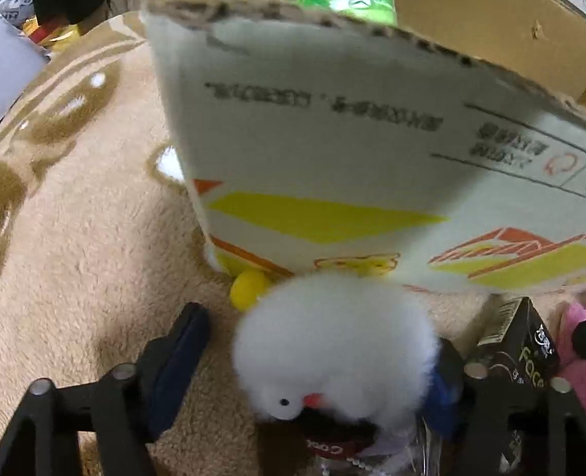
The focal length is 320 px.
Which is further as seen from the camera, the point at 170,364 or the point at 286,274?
the point at 286,274

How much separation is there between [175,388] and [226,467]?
0.050 m

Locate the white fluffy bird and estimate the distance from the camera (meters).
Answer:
[335,352], 0.080 meters

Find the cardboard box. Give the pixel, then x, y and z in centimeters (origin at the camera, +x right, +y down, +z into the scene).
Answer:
(407, 158), at (2.0, -1.4, 5.1)

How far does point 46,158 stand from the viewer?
0.500 ft

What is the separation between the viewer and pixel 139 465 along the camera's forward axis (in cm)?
4.6

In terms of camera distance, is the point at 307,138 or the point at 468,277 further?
the point at 468,277

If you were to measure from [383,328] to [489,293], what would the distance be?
0.278ft

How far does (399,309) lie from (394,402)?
2.8 cm

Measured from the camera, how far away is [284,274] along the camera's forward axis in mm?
117

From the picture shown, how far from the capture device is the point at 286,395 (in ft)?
0.277

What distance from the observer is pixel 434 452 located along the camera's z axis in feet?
0.347

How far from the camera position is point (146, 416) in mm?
64

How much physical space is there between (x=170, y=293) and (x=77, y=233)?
0.062 meters

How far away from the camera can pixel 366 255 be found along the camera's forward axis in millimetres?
94

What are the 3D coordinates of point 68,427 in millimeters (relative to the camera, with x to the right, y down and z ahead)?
(-63, 54, 60)

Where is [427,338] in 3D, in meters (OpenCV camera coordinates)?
(0.039, 0.030, 0.083)

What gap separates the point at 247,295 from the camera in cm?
10.6

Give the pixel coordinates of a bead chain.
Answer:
(366, 475)

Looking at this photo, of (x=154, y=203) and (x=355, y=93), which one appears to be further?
(x=154, y=203)
